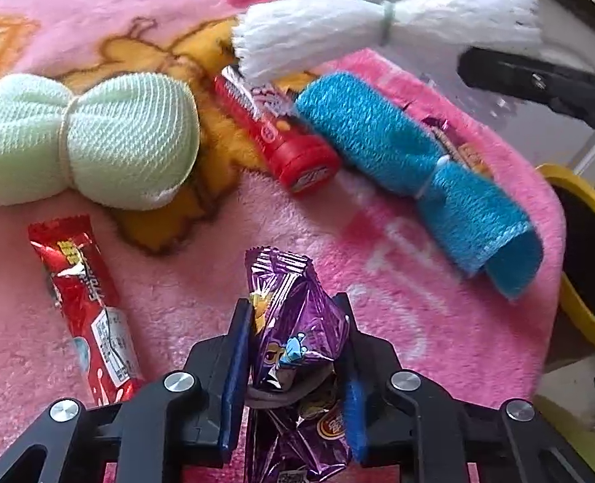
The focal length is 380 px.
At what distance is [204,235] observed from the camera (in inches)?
6.56

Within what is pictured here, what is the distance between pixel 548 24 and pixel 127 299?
2.667 ft

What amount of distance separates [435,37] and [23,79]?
202 mm

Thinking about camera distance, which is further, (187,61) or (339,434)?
(187,61)

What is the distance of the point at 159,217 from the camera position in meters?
0.165

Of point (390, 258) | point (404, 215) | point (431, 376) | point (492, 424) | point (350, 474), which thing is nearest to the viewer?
point (492, 424)

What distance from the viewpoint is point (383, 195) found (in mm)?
215

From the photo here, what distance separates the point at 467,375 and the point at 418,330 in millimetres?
34

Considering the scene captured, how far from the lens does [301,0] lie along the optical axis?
0.479 ft

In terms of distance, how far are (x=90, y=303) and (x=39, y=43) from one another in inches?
9.13

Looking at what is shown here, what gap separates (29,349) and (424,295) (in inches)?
7.07

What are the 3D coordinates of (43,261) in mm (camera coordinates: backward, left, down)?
(-123, 98, 9)

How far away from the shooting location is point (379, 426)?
72 mm

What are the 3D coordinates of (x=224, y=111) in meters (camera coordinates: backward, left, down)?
(-0.219, 0.044, -0.079)

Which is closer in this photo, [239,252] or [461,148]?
[239,252]

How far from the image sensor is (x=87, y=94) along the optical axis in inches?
5.86

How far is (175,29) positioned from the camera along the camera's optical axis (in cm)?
26.3

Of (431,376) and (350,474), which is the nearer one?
(350,474)

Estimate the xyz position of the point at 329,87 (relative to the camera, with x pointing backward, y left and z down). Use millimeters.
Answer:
(-203, -19, -88)

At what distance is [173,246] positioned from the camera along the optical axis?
0.159 metres

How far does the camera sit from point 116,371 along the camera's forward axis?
106 mm

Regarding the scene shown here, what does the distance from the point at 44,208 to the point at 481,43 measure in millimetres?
209

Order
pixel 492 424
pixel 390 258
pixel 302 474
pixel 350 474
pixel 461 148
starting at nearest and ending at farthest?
pixel 492 424, pixel 302 474, pixel 350 474, pixel 390 258, pixel 461 148
